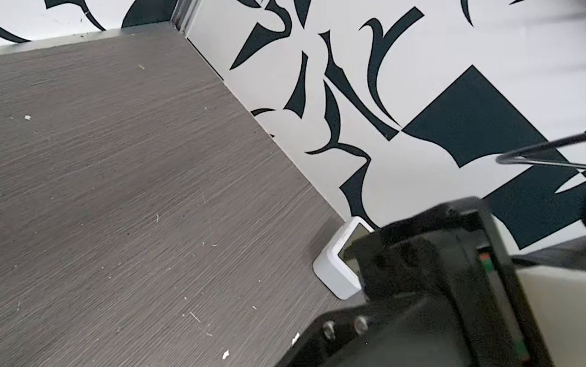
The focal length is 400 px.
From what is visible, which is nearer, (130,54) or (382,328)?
(382,328)

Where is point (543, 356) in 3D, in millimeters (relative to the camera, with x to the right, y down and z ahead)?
(72, 49, 131)

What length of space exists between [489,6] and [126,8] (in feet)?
1.91

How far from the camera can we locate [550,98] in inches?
25.71

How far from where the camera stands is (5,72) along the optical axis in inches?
19.59

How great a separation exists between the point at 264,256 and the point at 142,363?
9.82 inches

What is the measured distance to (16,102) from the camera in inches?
18.93

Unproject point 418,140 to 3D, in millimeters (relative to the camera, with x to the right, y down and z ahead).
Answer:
(203, -63, 746)

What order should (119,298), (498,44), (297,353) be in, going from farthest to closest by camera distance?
1. (498,44)
2. (119,298)
3. (297,353)

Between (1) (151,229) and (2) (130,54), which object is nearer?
(1) (151,229)

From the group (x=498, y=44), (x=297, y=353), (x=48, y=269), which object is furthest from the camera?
(x=498, y=44)

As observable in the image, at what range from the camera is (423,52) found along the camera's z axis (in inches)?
27.60

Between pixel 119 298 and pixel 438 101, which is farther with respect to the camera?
pixel 438 101

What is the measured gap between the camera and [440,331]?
120 millimetres

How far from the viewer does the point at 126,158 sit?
0.55 metres

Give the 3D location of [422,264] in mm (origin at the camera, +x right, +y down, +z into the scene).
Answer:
(40, 25, 136)

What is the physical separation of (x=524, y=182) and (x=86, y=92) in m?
0.68

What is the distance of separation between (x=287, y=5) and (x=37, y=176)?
530 millimetres

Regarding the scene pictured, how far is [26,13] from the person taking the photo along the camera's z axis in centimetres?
54.6

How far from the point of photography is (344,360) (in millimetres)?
112

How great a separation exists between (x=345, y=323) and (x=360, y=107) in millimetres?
652

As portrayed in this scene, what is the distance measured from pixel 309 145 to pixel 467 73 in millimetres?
286

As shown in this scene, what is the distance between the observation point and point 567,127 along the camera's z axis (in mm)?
656
